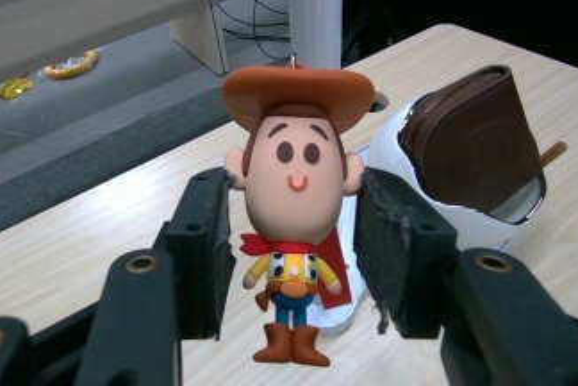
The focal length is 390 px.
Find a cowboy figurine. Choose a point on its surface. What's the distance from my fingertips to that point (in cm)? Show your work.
Where the fingertips would meet: at (295, 197), depth ≈ 11.4 cm
Cowboy figurine: at (295, 104), depth ≈ 8.2 cm
Forward = object depth - fingertip depth = 8.2 - 11.4 = -3.2 cm
Right of the fingertips ≈ -0.3 cm
Down from the fingertips ≈ -2.2 cm
Distance = sqrt(forward^2 + right^2 + down^2) = sqrt((-3.2)^2 + (-0.3)^2 + (-2.2)^2) = 3.9 cm
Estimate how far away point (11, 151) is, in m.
1.589
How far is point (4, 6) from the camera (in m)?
1.211
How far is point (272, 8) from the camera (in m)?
2.202
